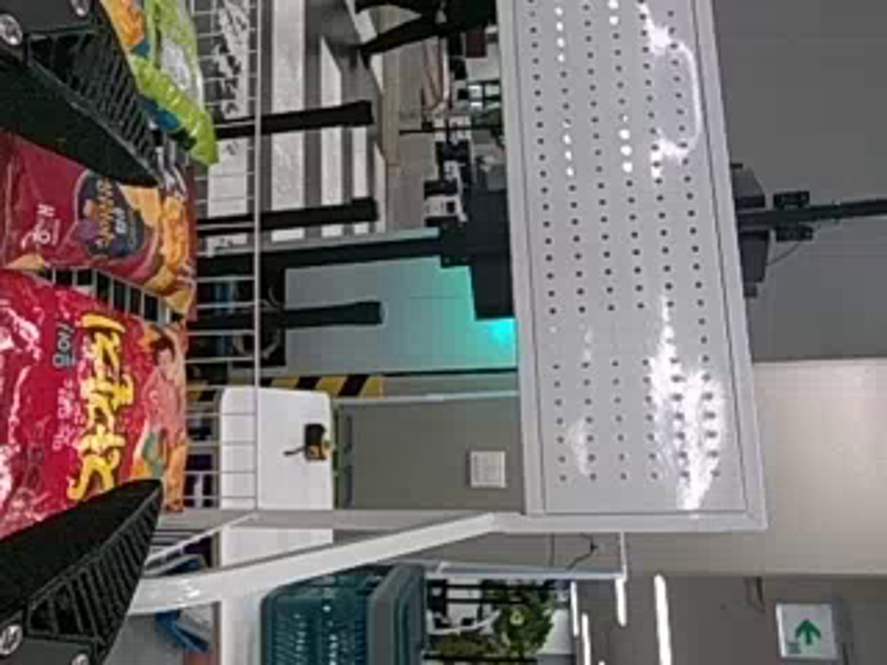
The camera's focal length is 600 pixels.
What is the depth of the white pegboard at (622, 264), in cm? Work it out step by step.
Real size ≈ 18.8 cm
Edge pixels: (516, 270), (735, 258)
Apparent size = √((735 − 516)² + (270 − 258)²) = 219 px
Depth = focal length × real size ÷ apparent size = 600 × 18.8 ÷ 219 = 51.5 cm
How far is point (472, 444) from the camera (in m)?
2.072
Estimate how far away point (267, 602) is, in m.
1.051
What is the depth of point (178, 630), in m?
2.173
